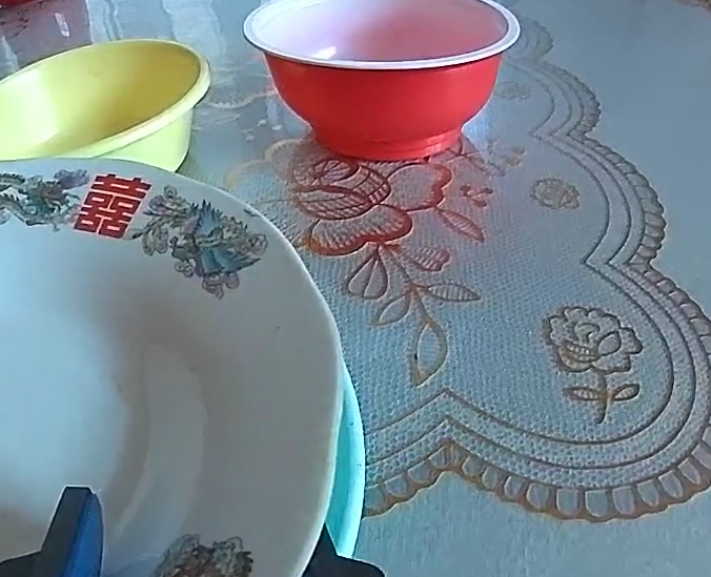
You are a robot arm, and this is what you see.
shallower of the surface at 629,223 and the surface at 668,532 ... The surface at 668,532
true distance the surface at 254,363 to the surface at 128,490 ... 4 centimetres
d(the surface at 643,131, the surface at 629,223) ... 8 centimetres
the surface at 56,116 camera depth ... 28 centimetres
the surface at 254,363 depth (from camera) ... 14 centimetres
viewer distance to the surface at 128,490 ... 13 centimetres
